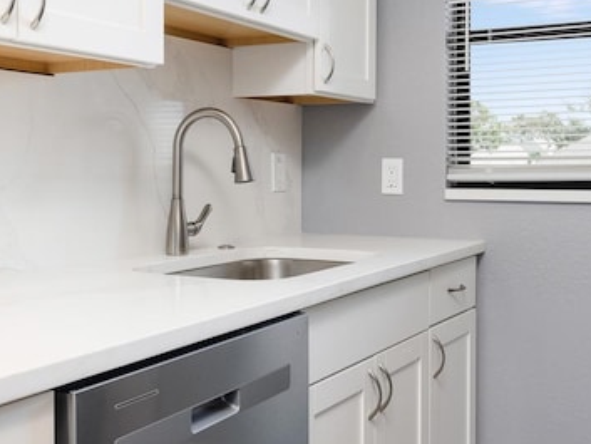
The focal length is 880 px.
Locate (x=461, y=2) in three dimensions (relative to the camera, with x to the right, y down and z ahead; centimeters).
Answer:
(49, -65, 264)

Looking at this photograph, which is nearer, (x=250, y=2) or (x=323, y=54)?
(x=250, y=2)

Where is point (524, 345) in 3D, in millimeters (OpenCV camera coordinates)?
(668, 361, 2560)

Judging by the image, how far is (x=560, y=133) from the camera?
8.24ft

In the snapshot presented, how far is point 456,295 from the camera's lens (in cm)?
241

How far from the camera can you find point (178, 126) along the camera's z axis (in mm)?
2186

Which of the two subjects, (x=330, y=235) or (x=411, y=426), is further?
(x=330, y=235)

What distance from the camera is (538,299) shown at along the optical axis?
2.54m

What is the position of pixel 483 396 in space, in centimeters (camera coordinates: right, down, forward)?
(56, 52, 262)

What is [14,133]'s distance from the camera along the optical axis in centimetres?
175

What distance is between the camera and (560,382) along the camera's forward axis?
2521mm

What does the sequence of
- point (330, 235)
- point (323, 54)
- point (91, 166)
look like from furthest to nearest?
point (330, 235) > point (323, 54) > point (91, 166)

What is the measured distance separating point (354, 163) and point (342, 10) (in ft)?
1.73

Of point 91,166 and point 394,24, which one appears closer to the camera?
point 91,166

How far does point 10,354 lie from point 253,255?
4.41ft

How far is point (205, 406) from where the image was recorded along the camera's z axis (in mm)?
1289

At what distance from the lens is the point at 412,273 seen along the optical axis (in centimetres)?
204

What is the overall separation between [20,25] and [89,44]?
155 millimetres

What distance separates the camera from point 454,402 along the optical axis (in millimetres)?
2399

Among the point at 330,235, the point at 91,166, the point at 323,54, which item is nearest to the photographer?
the point at 91,166

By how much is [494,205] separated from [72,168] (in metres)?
1.26

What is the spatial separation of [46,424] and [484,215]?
1.83m

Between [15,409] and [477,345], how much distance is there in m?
1.88
